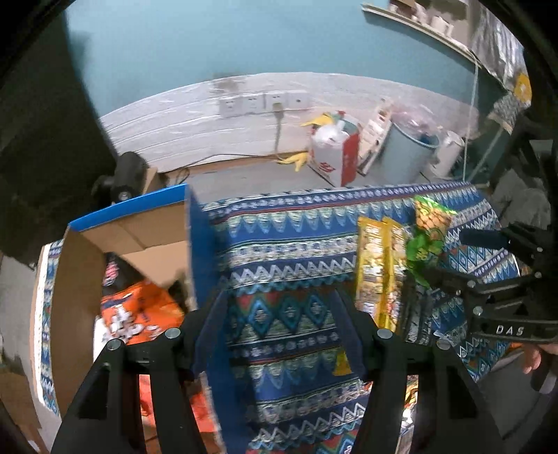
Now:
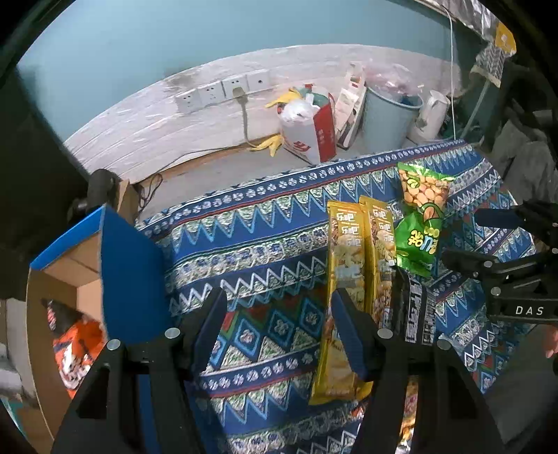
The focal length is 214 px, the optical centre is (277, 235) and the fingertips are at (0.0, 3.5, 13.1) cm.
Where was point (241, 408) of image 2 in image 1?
[277, 374]
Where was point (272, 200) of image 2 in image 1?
[316, 209]
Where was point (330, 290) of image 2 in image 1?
[358, 282]
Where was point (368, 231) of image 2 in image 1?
[388, 243]
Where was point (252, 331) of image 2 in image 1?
[294, 309]
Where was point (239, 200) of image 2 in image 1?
[291, 204]
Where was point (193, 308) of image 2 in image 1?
[247, 284]
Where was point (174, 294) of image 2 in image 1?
[226, 273]
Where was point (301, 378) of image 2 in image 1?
[328, 352]
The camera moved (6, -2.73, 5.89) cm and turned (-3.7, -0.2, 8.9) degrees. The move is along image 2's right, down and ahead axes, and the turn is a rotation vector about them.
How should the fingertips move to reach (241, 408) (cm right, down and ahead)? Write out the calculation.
Match in image 1: (277, 374)
Lens distortion: too large to triangulate
Depth by eye ≈ 15.7 cm
Right of the camera ≈ -3.6 cm
Down from the camera ≈ 17.0 cm
Offset = (right, down, depth) - fingertips = (-3.6, 17.0, 15.7) - (0.0, 3.5, 13.1) = (-3.6, 13.5, 2.6) cm
Between the fingers? no
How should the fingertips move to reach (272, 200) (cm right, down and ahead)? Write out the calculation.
Match in image 1: (316, 209)
Lens distortion: small
With the camera's turn undone = (316, 209) rotated by (3.7, 0.2, -8.9) degrees = (312, 189)
Disparity in x = 312 - 272 = 40 px
Pixels from centre = 312 - 277 = 35 px
Depth = (focal length * move right - pixels from centre * move ahead) / disparity = (214 * 6 - 35 * 5.89) / 40 = (1284 - 206.15) / 40 = 1077.85 / 40 = 26.9 cm
Right of the camera = (x - centre x) * depth / focal length = (272 - 277) * 26.9 / 214 = -0.6 cm
Down from the camera = (y - centre y) * depth / focal length = (200 - 235) * 26.9 / 214 = -4.4 cm
Offset = (right, down, depth) - fingertips = (-0.6, -4.4, 26.9) - (0.0, 3.5, 13.1) = (-0.6, -7.9, 13.8) cm
Between the fingers? no
